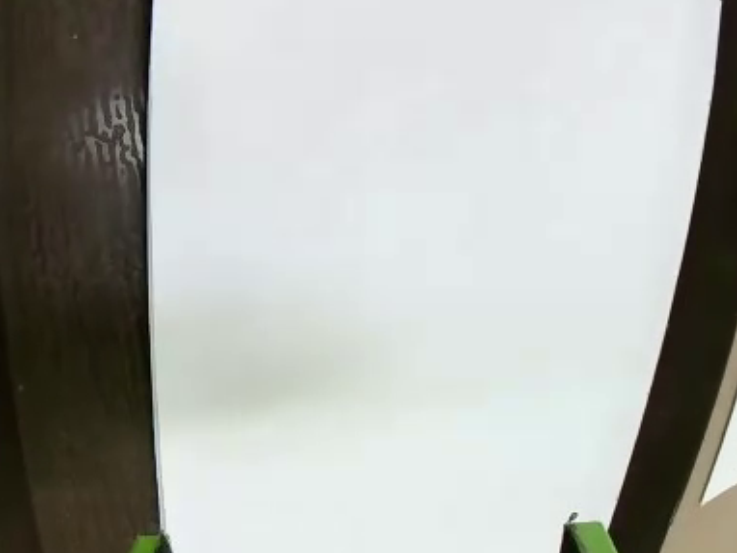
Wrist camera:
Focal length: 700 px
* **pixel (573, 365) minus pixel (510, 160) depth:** 4.8 cm
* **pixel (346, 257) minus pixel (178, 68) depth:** 3.9 cm
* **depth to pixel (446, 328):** 22.3 cm
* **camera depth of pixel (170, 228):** 16.9 cm
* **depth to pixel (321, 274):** 19.4 cm
